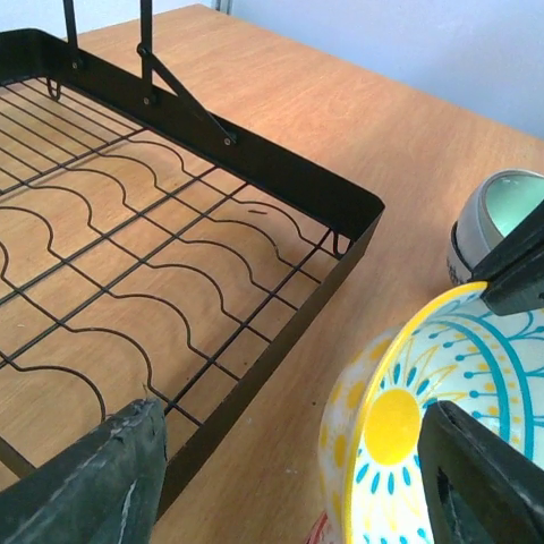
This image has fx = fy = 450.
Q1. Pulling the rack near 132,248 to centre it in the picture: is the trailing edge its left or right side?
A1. left

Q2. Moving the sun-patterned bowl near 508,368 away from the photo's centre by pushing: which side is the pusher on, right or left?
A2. left

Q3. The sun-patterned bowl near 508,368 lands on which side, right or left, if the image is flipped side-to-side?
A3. left

